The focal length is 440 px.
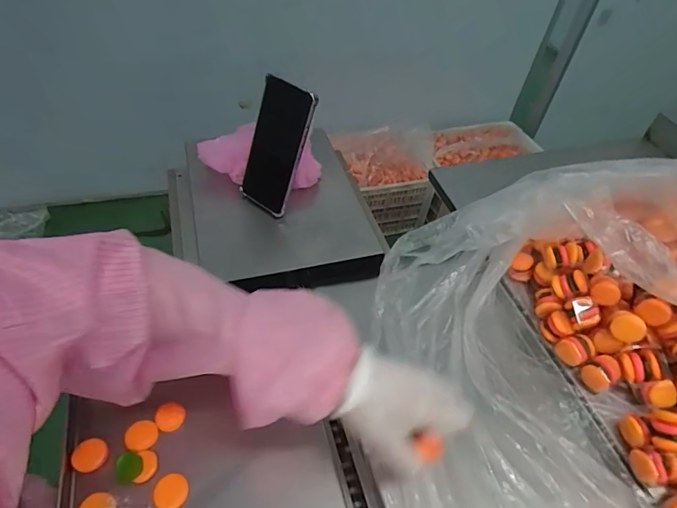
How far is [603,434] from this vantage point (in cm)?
43.6

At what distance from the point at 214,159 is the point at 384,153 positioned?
106.1 centimetres

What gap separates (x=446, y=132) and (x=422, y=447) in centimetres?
162.0

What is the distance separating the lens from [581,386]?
1.528ft

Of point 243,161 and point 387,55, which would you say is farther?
point 387,55

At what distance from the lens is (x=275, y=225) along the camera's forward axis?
1.950 ft

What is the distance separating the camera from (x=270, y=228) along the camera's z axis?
0.60 metres

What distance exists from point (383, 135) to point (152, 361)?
1337mm

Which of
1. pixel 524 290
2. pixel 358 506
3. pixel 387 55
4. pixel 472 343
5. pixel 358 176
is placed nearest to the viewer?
pixel 358 506

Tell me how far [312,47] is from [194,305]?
2.213 ft

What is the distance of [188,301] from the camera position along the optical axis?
355 mm

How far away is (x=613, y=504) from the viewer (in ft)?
1.28

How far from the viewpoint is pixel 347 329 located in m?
0.35

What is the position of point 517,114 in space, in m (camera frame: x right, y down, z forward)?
(0.809, -0.631, 1.979)

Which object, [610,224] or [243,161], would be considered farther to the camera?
[243,161]

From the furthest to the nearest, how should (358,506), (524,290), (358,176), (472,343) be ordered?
(358,176)
(524,290)
(472,343)
(358,506)

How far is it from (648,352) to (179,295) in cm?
45.6

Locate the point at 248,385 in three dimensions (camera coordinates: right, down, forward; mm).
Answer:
(-65, 95, 315)

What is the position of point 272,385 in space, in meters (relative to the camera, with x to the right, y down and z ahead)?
(-0.047, 0.094, 0.311)

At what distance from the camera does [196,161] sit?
0.65m

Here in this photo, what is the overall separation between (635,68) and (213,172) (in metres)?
1.96

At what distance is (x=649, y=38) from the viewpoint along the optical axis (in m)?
1.72
